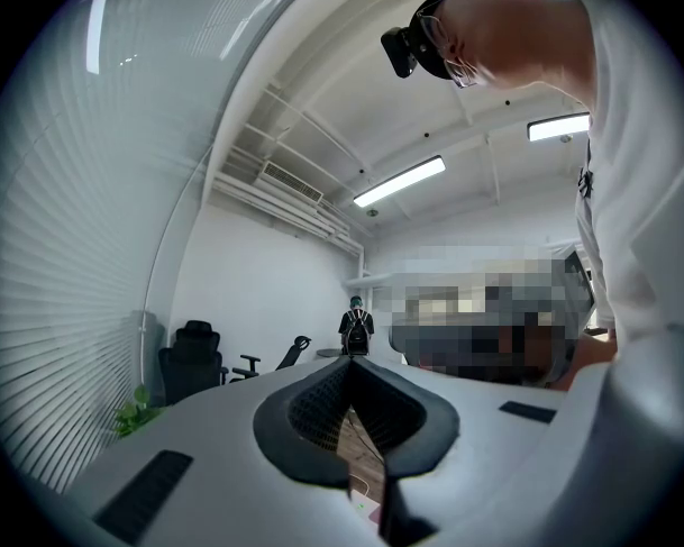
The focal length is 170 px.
How far away from the viewer does the surface at (268, 346) sit (cm)? Number only.
224

What's the camera depth reading for the surface at (374, 193) (cm)? Number only.
196

is the surface at (228, 142) closer than 80 centimeters to the camera
Reply YES or NO.
NO

